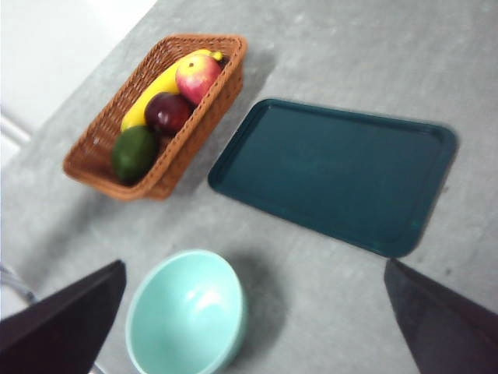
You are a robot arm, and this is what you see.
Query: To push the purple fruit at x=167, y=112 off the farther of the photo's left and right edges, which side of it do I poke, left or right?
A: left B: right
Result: A
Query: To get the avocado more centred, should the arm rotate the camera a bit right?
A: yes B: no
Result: B
